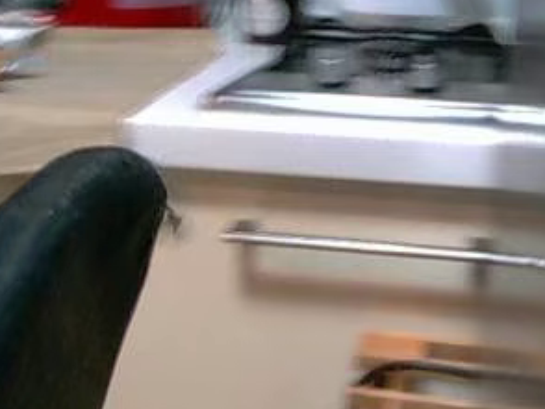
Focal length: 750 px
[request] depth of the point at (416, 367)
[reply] Around 0.545 metres.
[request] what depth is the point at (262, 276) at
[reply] Around 0.594 metres.
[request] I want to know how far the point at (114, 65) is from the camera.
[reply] Around 0.779 metres.
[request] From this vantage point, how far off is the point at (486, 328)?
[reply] Around 0.565 metres.
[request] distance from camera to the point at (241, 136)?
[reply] Around 0.546 metres.
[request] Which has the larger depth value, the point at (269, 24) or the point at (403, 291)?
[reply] The point at (269, 24).
